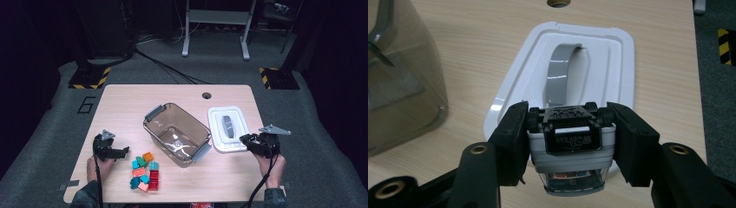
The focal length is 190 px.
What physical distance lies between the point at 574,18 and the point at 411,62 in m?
0.277

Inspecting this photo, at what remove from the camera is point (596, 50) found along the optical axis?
0.945ft

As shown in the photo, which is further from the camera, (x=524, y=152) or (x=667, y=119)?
(x=667, y=119)

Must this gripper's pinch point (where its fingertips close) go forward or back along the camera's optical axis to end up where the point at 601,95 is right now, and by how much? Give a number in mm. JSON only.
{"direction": "forward", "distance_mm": 123}

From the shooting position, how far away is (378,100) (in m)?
0.172

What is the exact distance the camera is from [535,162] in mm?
85

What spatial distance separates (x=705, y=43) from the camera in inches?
47.02

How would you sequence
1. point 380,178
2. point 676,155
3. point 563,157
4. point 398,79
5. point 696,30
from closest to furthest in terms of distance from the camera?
point 676,155 < point 563,157 < point 398,79 < point 380,178 < point 696,30

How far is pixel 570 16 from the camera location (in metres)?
0.354

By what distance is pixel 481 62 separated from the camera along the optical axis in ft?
0.980

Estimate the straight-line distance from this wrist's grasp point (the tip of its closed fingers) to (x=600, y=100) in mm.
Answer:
129

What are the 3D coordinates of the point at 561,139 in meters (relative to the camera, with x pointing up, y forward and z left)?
(-0.015, 0.078, -0.004)

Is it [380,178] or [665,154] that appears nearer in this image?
[665,154]

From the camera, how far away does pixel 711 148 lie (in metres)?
0.822

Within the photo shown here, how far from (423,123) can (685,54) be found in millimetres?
373

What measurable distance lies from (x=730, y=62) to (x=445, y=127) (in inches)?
57.53

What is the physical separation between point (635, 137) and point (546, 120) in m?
0.036

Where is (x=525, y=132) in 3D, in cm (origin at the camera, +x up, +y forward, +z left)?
(-1.3, 8.5, 1.2)

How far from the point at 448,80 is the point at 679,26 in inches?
15.12

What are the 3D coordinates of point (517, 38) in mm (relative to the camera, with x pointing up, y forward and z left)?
(114, 328, 59)

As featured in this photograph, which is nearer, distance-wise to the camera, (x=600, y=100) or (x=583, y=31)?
(x=600, y=100)

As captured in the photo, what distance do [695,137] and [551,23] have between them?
26.6cm

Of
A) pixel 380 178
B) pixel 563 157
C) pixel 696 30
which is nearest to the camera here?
pixel 563 157

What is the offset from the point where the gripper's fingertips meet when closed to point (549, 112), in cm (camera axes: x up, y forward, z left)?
(0.2, -2.2, 1.0)

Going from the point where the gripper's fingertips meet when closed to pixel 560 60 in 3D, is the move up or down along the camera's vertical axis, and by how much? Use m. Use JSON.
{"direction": "up", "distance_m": 0.059}

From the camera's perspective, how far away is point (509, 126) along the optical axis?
7.7 cm

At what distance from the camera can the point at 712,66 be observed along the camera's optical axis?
108.0 cm
